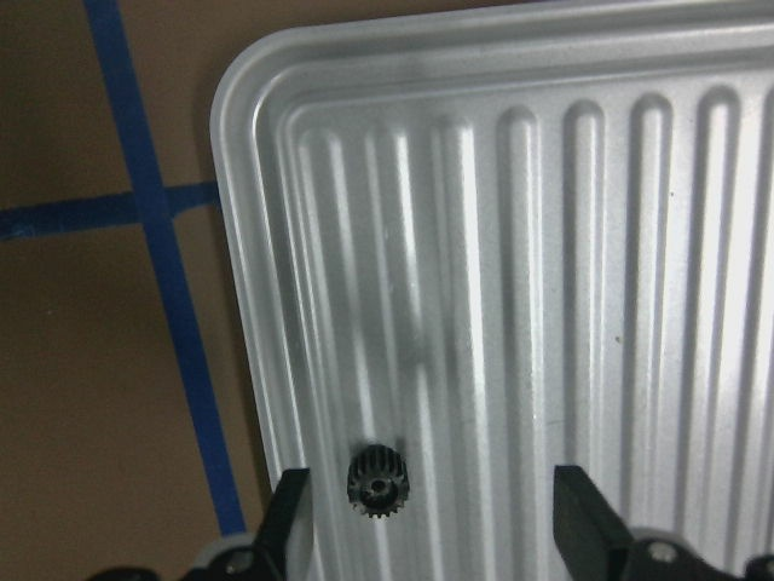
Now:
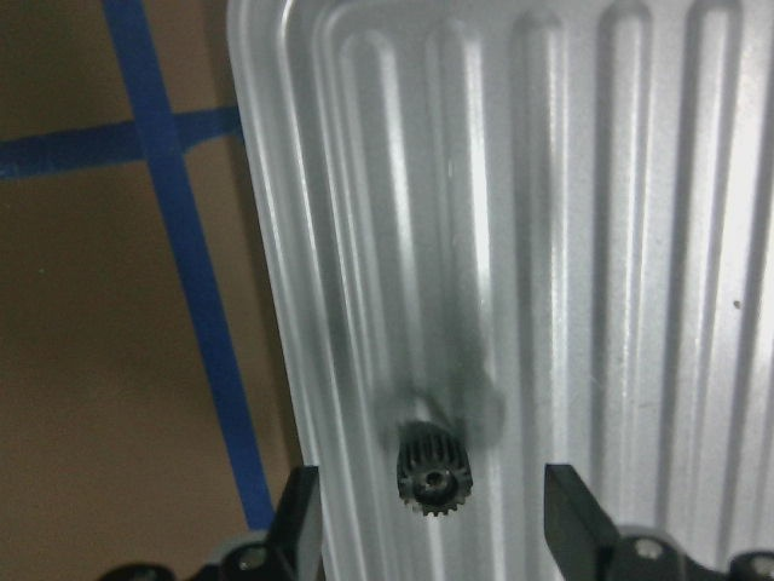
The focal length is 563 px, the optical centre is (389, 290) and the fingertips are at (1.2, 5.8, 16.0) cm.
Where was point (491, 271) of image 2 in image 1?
[422, 313]
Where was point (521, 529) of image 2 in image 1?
[454, 530]
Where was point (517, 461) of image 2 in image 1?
[448, 471]
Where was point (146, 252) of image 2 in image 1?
[138, 296]
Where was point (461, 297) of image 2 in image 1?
[398, 334]
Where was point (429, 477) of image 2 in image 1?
[373, 484]
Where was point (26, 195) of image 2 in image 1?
[39, 250]
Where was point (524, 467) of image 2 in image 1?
[454, 476]
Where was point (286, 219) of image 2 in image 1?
[255, 272]
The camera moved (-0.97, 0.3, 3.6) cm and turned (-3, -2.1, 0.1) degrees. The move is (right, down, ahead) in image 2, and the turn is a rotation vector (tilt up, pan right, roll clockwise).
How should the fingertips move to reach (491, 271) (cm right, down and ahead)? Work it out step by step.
Same point in image 1: (422, 313)
Lens distortion: small
With the camera's turn undone = (422, 313) rotated by (3, 2.1, -0.1) degrees = (443, 283)
Shift in x = 443 - 491 = -48 px
Pixels from centre = 443 - 389 = 54 px
Depth = (focal length * move right - pixels from centre * move ahead) / shift = (563 * (-0.97) - 54 * 3.6) / (-48) = (-546.11 - 194.4) / (-48) = -740.51 / (-48) = 15.4 cm
Right of the camera = (x - centre x) * depth / focal length = (491 - 389) * 15.4 / 563 = 2.8 cm
Down from the camera = (y - centre y) * depth / focal length = (271 - 290) * 15.4 / 563 = -0.5 cm
Offset = (right, down, depth) - fingertips = (2.8, -0.5, 15.4) - (1.2, 5.8, 16.0) = (1.6, -6.3, -0.6) cm
Is that point where the fingertips would close? no
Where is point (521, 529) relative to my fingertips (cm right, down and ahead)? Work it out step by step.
Same point in image 1: (454, 530)
Lens distortion: small
With the camera's turn undone = (454, 530) rotated by (3, 2.1, -0.1) degrees = (474, 497)
Shift in x = 474 - 521 = -47 px
Pixels from centre = 474 - 389 = 85 px
Depth = (focal length * move right - pixels from centre * move ahead) / shift = (563 * (-0.97) - 85 * 3.6) / (-47) = (-546.11 - 306) / (-47) = -852.11 / (-47) = 18.1 cm
Right of the camera = (x - centre x) * depth / focal length = (521 - 389) * 18.1 / 563 = 4.2 cm
Down from the camera = (y - centre y) * depth / focal length = (529 - 290) * 18.1 / 563 = 7.7 cm
Offset = (right, down, depth) - fingertips = (4.2, 7.7, 18.1) - (1.2, 5.8, 16.0) = (3.0, 1.9, 2.1) cm
Is that point where the fingertips would close? no
